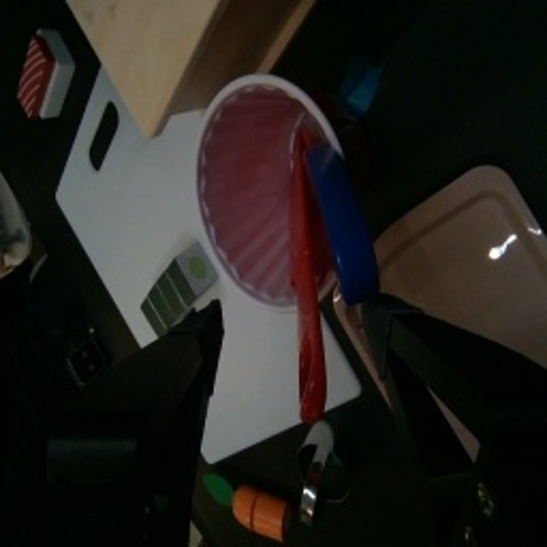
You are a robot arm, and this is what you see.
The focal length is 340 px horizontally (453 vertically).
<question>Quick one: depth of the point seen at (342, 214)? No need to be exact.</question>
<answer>13 cm.</answer>
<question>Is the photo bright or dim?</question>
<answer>It is dim, with much of the background and the gripper lost in shadow.</answer>
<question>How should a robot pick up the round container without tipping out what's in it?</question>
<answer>Grip it gently by the rim, keep it level and lift slowly.</answer>
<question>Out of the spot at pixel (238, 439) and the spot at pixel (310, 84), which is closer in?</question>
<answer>The spot at pixel (310, 84).</answer>
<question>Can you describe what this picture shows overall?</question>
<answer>A dark tabletop holds a white cutting board, a pink bowl with a pale rim, a pinkish tray and several small items. Long red and blue objects rest across the bowl's edge, and two dark gripper fingers reach in from the bottom. A wooden object sits at the top, and small striped blocks and an orange item lie around the board.</answer>
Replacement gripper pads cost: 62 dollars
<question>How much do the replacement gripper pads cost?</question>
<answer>The replacement gripper pads cost 62 dollars.</answer>
